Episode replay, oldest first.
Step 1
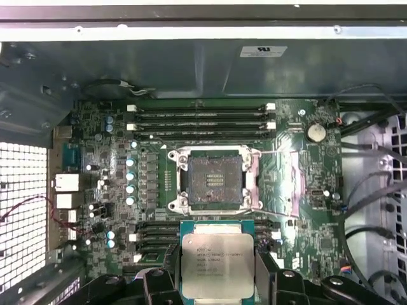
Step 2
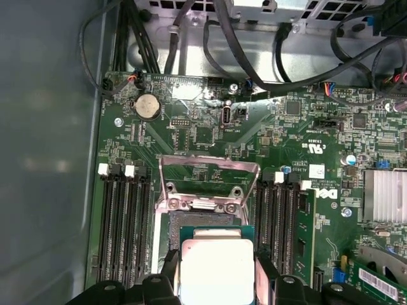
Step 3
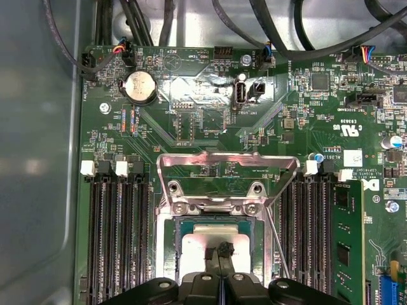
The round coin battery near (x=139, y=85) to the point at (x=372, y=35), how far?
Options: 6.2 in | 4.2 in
6.2 in
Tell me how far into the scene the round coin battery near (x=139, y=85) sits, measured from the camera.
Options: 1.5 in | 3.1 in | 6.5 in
6.5 in
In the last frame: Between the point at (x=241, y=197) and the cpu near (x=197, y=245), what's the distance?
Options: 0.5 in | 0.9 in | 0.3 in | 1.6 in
1.6 in
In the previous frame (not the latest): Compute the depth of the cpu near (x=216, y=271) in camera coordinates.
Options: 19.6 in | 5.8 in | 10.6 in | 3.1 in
5.8 in
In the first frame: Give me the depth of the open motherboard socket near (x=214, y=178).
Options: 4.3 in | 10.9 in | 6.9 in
10.9 in
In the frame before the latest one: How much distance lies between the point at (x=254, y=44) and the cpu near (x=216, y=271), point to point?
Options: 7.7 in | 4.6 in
7.7 in
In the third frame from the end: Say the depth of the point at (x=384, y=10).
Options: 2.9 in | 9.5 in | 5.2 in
5.2 in
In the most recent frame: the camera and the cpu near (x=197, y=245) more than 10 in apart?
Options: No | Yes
No
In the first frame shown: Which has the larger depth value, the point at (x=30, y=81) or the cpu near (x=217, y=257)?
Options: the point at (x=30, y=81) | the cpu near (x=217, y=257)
the point at (x=30, y=81)
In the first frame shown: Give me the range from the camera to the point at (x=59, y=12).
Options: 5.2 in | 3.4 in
5.2 in
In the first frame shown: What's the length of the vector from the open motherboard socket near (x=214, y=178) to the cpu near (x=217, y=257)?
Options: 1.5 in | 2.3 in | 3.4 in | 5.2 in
5.2 in
